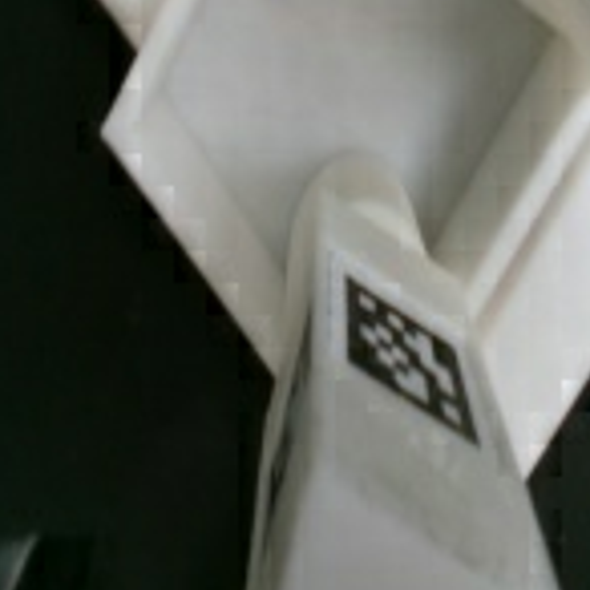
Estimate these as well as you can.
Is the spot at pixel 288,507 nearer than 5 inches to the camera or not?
yes
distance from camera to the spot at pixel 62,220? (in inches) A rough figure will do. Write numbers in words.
six inches
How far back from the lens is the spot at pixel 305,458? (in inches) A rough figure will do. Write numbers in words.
three inches
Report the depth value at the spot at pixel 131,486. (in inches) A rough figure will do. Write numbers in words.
seven inches
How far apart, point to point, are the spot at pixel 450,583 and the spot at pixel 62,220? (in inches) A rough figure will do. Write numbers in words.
five inches
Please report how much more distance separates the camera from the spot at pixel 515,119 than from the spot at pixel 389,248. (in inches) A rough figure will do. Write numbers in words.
one inch
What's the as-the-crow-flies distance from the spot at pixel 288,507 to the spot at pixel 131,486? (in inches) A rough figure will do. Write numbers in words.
four inches
